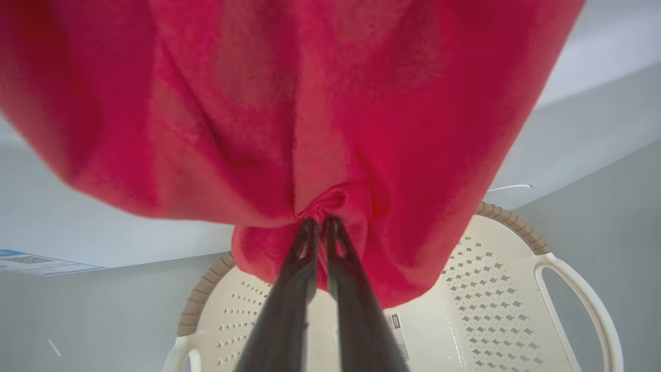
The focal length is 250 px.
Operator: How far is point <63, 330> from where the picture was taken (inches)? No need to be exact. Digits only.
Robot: 10
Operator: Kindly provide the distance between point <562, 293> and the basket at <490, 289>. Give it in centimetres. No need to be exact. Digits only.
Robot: 24
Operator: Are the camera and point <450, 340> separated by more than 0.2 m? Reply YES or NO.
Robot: YES
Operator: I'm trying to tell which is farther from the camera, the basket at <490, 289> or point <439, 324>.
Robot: point <439, 324>
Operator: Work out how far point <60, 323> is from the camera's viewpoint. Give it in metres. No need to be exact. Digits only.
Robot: 0.26
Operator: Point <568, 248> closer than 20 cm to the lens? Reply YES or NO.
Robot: NO
